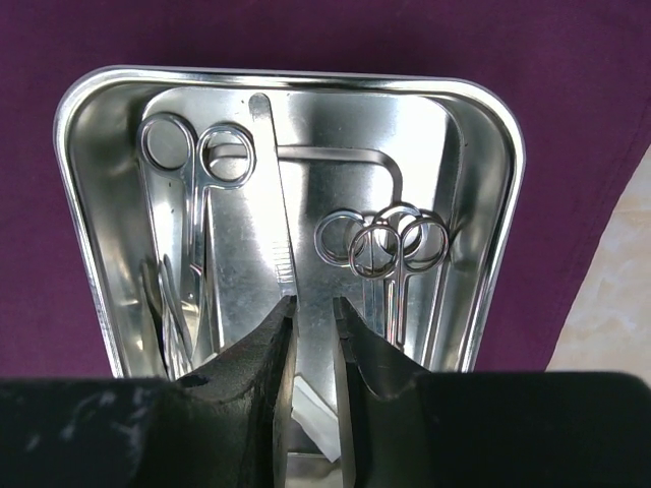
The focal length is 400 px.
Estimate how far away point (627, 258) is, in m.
0.197
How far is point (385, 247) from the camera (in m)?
0.192
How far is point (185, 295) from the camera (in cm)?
20.7
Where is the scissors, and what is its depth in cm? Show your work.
Location: (403, 244)
Edges: (367, 280), (441, 221)
Apparent size = √((441 − 367)² + (280 − 221)²) = 95 px
True size ≈ 4.5 cm
Distance from the camera = focal length × true size ÷ apparent size = 400 × 4.5 ÷ 95 = 18.9 cm
